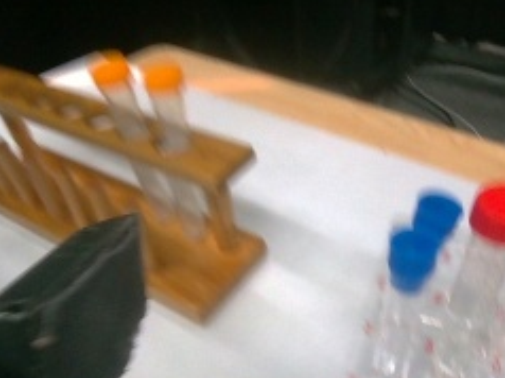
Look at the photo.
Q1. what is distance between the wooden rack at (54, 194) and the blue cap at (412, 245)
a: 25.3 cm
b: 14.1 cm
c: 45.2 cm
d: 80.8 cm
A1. a

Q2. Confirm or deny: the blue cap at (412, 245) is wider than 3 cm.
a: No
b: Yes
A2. a

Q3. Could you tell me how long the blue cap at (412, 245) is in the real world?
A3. 2.0 cm

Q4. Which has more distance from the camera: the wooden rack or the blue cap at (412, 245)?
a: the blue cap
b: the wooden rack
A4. b

